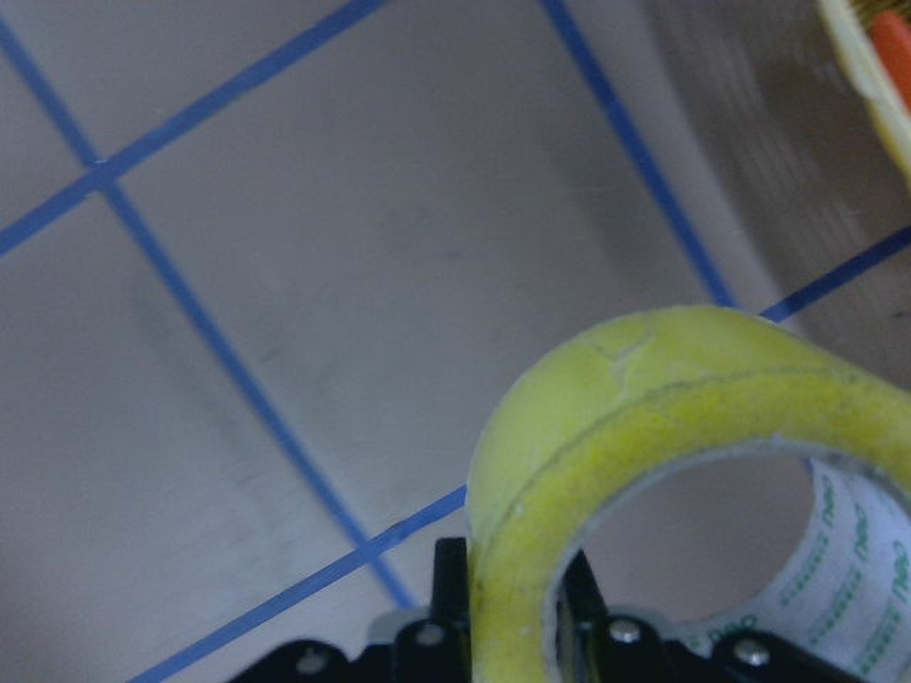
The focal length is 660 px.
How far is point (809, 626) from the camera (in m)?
0.170
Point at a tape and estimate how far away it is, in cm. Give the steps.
Position in the image: (652, 392)
Endpoints: (470, 558), (848, 364)
Apparent size = sqrt((848 - 470)**2 + (558 - 364)**2) = 425 px
True size ~ 8.4 cm
Depth = focal length * true size / apparent size = 660 * 8.4 / 425 = 13.0 cm
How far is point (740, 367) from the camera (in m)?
0.126
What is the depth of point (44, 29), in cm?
31.9
